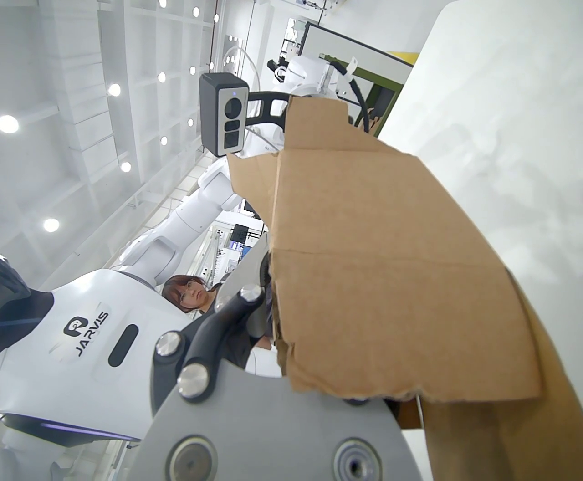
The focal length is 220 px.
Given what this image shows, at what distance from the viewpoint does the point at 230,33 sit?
19.650 ft

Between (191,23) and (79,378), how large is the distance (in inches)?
297.91

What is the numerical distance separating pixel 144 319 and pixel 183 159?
7.15 meters

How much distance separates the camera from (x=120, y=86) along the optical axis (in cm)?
412.5

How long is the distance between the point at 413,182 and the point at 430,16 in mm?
2077

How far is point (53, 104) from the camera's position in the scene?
3230mm

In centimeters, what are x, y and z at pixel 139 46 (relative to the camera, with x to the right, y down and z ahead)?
(-294.7, -366.3, 411.8)

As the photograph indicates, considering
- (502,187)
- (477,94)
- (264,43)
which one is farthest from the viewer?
(264,43)

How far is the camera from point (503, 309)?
5.4 cm

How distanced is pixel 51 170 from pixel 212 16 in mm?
5866

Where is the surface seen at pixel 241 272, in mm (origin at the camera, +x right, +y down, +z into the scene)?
(-19, 20, 96)

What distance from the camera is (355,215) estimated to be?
7.9 centimetres

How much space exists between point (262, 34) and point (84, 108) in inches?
187.68

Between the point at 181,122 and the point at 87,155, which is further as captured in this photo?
the point at 181,122

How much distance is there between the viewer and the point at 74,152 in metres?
3.76

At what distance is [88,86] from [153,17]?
212.8 cm

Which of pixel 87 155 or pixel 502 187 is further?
pixel 87 155

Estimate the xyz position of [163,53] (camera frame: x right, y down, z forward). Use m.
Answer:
(-2.794, -4.009, 4.764)

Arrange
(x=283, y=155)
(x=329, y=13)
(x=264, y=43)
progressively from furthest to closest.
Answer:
(x=264, y=43)
(x=329, y=13)
(x=283, y=155)

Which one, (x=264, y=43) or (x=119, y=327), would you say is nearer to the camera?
(x=119, y=327)

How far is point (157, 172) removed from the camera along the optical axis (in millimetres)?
5832

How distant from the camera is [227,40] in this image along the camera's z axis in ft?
19.92

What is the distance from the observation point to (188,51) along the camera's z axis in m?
5.45
